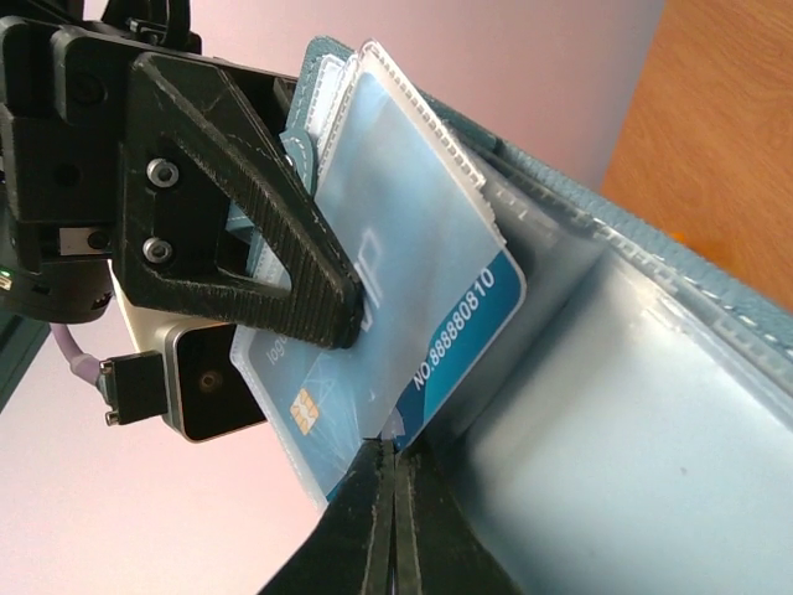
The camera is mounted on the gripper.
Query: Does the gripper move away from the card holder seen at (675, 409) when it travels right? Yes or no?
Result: no
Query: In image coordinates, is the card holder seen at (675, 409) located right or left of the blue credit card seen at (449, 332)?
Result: right
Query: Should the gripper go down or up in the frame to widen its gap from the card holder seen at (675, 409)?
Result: down
